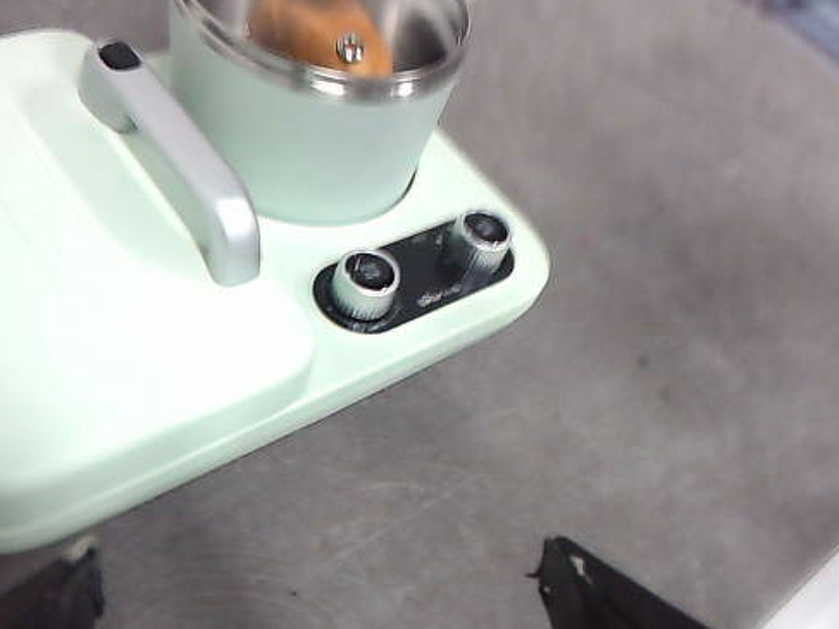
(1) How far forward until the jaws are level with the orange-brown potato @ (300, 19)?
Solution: ~34 cm
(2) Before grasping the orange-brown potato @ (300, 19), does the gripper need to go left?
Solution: yep
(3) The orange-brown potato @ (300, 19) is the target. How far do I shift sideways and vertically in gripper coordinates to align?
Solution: left 1 cm, up 10 cm
